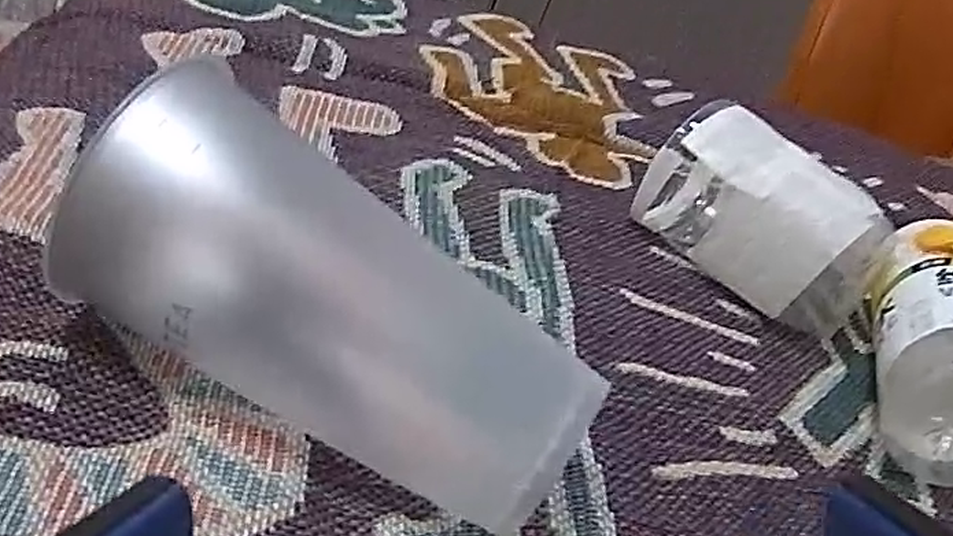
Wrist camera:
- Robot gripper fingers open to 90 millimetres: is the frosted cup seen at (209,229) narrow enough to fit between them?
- yes
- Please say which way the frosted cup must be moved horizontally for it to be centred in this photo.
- right
